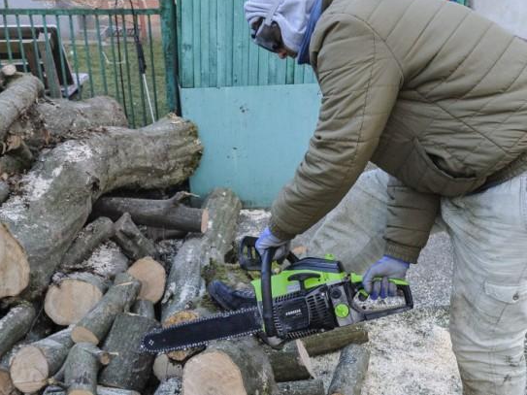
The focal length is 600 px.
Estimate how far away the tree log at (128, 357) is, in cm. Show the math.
Edge pixels: (134, 313), (122, 389)
Physical size ≈ 32.6 cm
Apparent size = √((134 − 122)² + (389 − 313)²) = 77 px
Distance = focal length × physical size ÷ apparent size = 600 × 32.6 ÷ 77 = 254.0 cm
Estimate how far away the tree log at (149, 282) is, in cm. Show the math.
Edge pixels: (146, 256), (146, 300)
Physical size ≈ 23.7 cm
Apparent size = 300 − 256 = 44 px
Distance = focal length × physical size ÷ apparent size = 600 × 23.7 ÷ 44 = 323.2 cm
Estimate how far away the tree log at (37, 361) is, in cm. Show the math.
Edge pixels: (8, 369), (74, 343)
Physical size ≈ 29.1 cm
Apparent size = √((74 − 8)² + (369 − 343)²) = 71 px
Distance = focal length × physical size ÷ apparent size = 600 × 29.1 ÷ 71 = 245.9 cm
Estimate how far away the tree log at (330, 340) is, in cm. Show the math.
Edge pixels: (304, 348), (368, 331)
Physical size ≈ 33.7 cm
Apparent size = √((368 − 304)² + (348 − 331)²) = 66 px
Distance = focal length × physical size ÷ apparent size = 600 × 33.7 ÷ 66 = 306.4 cm
